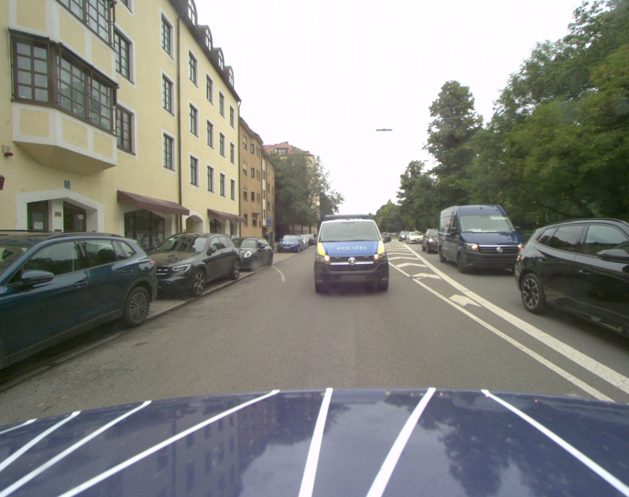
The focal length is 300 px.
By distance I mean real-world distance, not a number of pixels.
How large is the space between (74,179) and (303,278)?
850cm

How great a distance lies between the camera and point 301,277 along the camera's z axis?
37.9ft

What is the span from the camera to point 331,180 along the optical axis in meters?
57.9

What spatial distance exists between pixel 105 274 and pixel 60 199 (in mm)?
7386

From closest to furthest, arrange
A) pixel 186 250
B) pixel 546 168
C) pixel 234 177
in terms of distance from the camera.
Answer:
pixel 186 250, pixel 546 168, pixel 234 177

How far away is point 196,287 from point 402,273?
24.2 ft

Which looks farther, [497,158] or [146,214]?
[497,158]

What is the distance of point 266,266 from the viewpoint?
15932 millimetres

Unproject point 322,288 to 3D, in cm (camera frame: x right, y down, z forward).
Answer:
(23, 96, 737)

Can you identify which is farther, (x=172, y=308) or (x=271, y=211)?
(x=271, y=211)

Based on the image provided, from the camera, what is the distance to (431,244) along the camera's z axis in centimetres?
1914

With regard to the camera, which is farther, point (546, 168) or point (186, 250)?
point (546, 168)

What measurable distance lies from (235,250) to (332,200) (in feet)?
164

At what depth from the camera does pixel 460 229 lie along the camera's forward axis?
1084 centimetres

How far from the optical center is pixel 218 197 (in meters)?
24.3

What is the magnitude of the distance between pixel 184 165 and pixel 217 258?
469 inches

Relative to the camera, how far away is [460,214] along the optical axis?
11.3 meters

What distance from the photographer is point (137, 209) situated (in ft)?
42.4

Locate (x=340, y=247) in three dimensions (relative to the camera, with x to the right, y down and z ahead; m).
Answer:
(0.66, -0.04, 7.33)

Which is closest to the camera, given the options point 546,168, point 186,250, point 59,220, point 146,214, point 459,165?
point 186,250

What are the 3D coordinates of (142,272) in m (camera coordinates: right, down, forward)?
(-3.07, 0.43, 5.64)

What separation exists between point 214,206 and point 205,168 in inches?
116

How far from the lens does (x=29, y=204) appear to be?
915cm
